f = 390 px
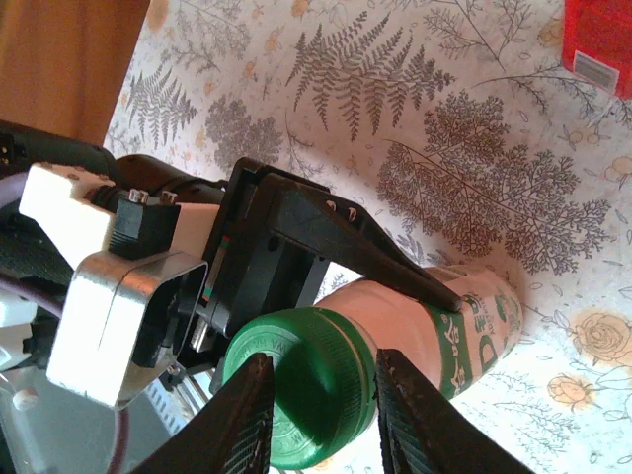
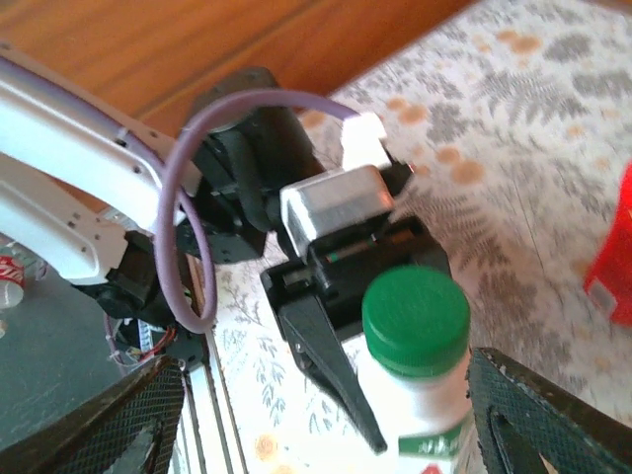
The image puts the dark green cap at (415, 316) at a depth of 13.8 centimeters.
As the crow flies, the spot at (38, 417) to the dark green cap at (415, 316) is 60.6 centimeters.
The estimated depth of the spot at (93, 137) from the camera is 24.4 centimeters.
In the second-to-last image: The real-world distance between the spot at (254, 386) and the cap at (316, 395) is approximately 2.3 centimeters.
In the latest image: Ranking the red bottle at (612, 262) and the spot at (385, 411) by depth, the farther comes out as the red bottle at (612, 262).
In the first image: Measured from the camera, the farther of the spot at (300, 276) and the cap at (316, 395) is the spot at (300, 276).
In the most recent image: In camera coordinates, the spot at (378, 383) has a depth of 15.8 centimeters.
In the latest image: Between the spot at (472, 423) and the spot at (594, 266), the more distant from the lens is the spot at (594, 266).
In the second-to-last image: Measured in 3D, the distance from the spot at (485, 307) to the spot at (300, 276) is 8.7 centimeters.
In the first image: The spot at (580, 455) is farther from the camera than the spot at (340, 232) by 8.1 centimeters.
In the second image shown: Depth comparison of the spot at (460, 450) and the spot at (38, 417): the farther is the spot at (38, 417).
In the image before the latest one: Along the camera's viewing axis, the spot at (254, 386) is 7.4 centimeters out.
